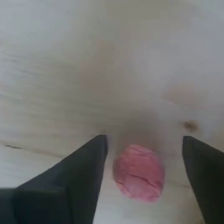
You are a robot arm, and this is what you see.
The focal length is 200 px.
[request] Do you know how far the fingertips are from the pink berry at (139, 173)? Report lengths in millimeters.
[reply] 23
